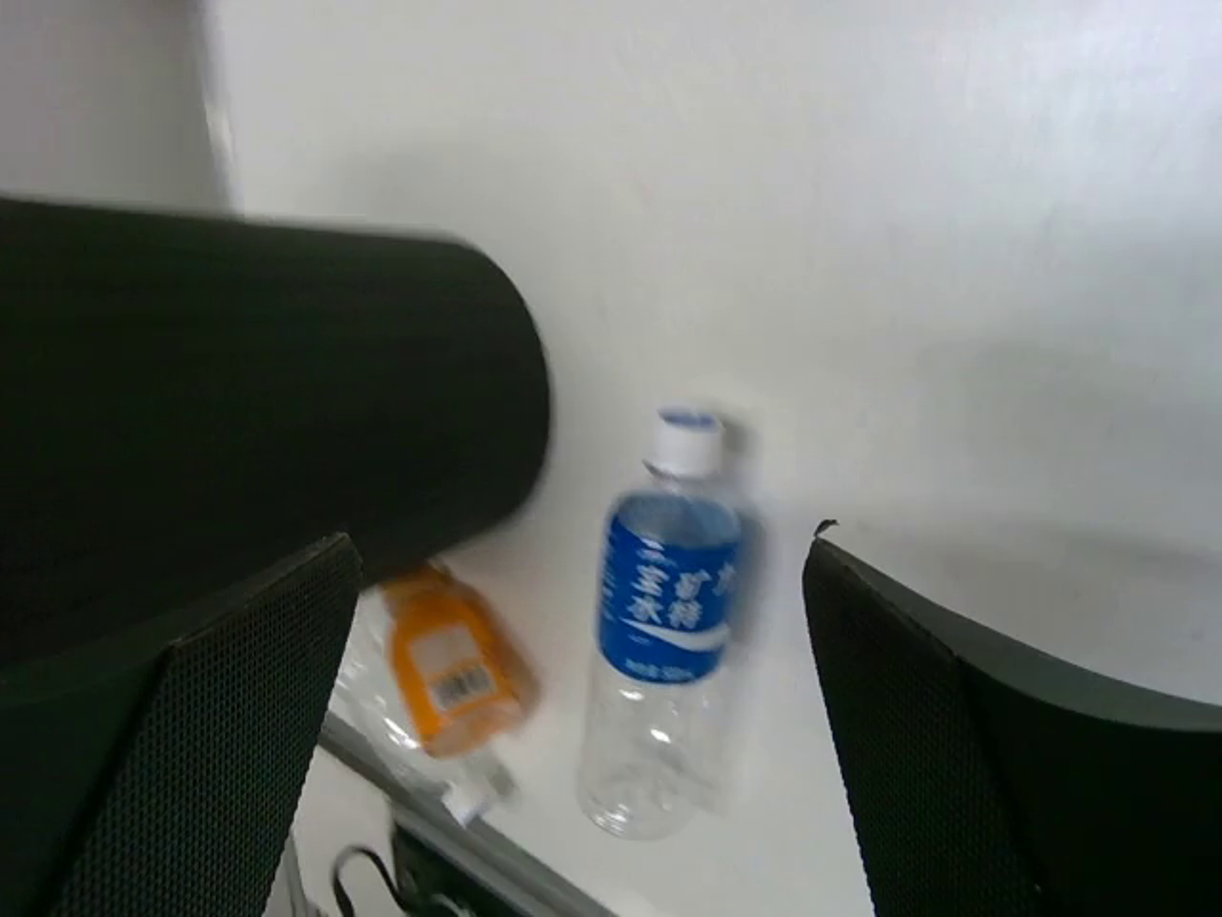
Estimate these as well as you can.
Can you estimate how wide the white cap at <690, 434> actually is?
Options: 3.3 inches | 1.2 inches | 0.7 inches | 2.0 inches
1.2 inches
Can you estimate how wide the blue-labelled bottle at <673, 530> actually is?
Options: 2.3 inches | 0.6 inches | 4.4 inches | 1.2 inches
2.3 inches
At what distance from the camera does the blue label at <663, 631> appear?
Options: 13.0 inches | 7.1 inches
13.0 inches
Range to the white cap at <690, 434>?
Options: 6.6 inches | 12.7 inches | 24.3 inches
12.7 inches
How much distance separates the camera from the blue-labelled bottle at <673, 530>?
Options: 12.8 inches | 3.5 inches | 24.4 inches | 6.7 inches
12.8 inches
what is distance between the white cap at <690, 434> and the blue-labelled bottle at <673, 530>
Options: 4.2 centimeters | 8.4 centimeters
4.2 centimeters
